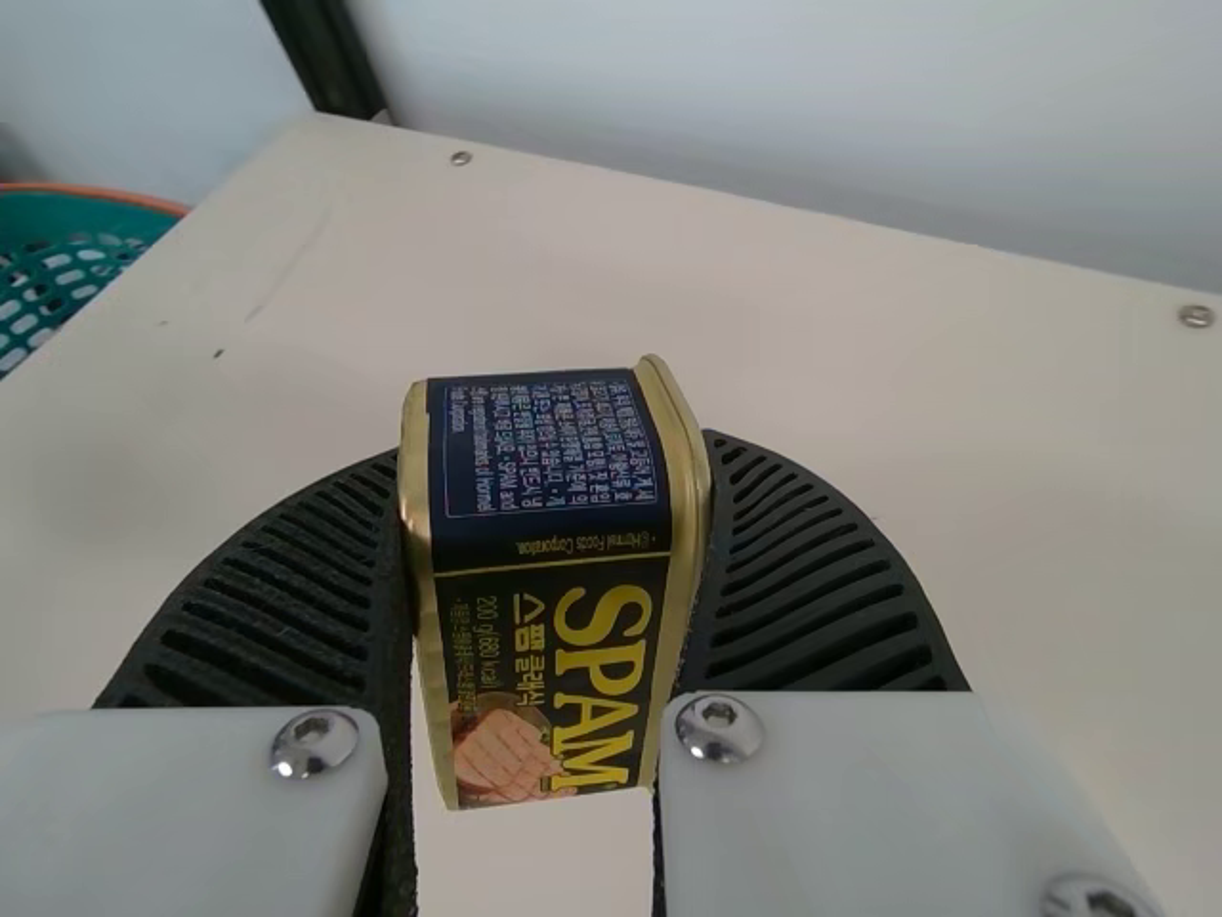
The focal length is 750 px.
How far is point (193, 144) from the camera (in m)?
0.771
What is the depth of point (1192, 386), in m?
0.344
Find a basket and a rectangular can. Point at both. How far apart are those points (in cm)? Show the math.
Basket: at (69, 239), depth ≈ 71.7 cm
Rectangular can: at (554, 488), depth ≈ 10.9 cm
Offset in the image plane ≈ 56.0 cm
Depth offset = 71.7 − 10.9 = 60.8 cm
Distance = √(offset in the image plane² + depth offset²) = √(56.0² + 60.8²) = 82.7 cm
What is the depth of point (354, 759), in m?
0.061
